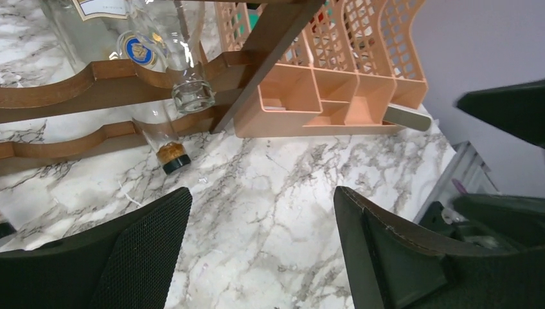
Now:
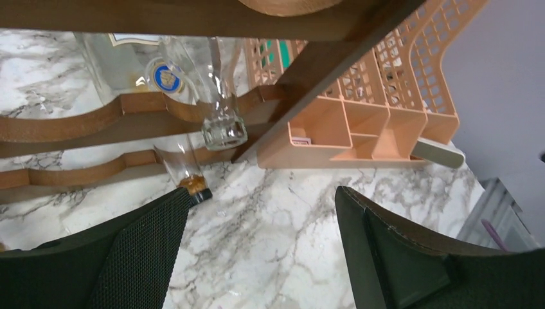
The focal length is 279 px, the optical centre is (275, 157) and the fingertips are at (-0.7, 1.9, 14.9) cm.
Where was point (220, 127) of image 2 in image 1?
[189, 92]
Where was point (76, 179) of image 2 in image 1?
[59, 152]
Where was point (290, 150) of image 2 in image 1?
[263, 117]
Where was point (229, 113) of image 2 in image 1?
[196, 78]
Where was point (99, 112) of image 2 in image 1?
[73, 80]
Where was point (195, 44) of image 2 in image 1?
[162, 16]
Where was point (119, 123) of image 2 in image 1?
[92, 89]
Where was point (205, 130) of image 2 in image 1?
[175, 95]
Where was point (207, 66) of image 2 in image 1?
[173, 35]
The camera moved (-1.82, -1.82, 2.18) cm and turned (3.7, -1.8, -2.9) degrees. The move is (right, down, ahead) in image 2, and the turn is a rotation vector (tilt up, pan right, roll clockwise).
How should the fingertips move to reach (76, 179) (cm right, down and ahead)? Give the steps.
In image 1: (59, 152)
Lens distortion: small
Corrected for the turn = (59, 152) rotated by (-3.7, 1.8, 2.9) degrees = (73, 159)
Shift in y = 159 − 179 = -20 px
Pixels from centre = 159 − 157 = 2 px
Depth = (focal length × move down − pixels from centre × move ahead) / shift = (279 × (-1.82) − 2 × 2.18) / (-20) = (-507.78 − 4.36) / (-20) = -512.14 / (-20) = 25.6 cm
Right of the camera ≈ -18.5 cm
Down from the camera ≈ 2.0 cm
Offset = (right, down, depth) − fingertips = (-18.5, 2.0, 25.6) − (-0.7, 1.9, 14.9) = (-17.8, 0.1, 10.7) cm
Between the fingers? no
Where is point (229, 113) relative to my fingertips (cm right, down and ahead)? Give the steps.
In image 1: (196, 78)
Lens distortion: small
Corrected for the turn = (196, 78) rotated by (-3.7, 1.8, 2.9) degrees = (210, 94)
Shift in x = 210 − 229 = -19 px
Pixels from centre = 210 − 275 = -65 px
Depth = (focal length × move right − pixels from centre × move ahead) / shift = (279 × (-1.82) − (-65) × 2.18) / (-19) = (-507.78 − (-141.7)) / (-19) = -366.08 / (-19) = 19.3 cm
Right of the camera = (x − centre x) × depth / focal length = (229 − 275) × 19.3 / 279 = -3.2 cm
Down from the camera = (y − centre y) × depth / focal length = (113 − 157) × 19.3 / 279 = -3.0 cm
Offset = (right, down, depth) − fingertips = (-3.2, -3.0, 19.3) − (-0.7, 1.9, 14.9) = (-2.5, -4.9, 4.4) cm
Between the fingers? no
